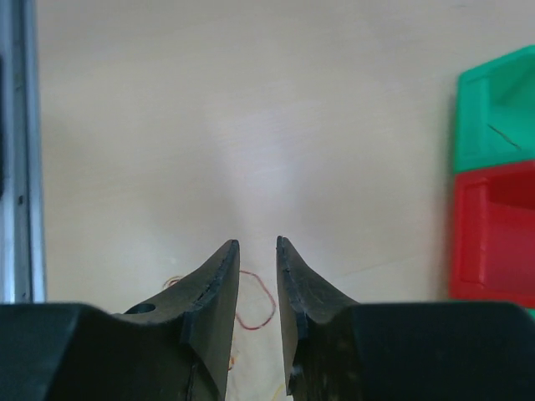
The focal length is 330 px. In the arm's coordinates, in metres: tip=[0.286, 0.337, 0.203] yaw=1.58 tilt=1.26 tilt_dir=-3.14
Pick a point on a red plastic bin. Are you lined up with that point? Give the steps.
Red plastic bin: at (493, 261)
Going straight down, the gripper lands at: (264, 292)
Offset right in the picture ≈ 0.219 m
Offset up in the picture ≈ 0.025 m
Picture right, in the arm's axes = (cos(yaw), sin(yaw)) = (cos(1.58), sin(1.58)) = (-0.009, 1.000)
Picture up, in the arm's axes = (-sin(yaw), cos(yaw)) = (-1.000, -0.009)
Move = offset right · picture right + offset up · picture up = 0.219 · (-0.009, 1.000) + 0.025 · (-1.000, -0.009) = (-0.027, 0.219) m
Goal = tip + move = (0.286, 0.337) + (-0.027, 0.219) = (0.259, 0.556) m
Distance to move = √((-0.027)² + 0.219²) = 0.221 m
Lined up (within 0.02 m)? 0.221 ≥ 0.02, so no
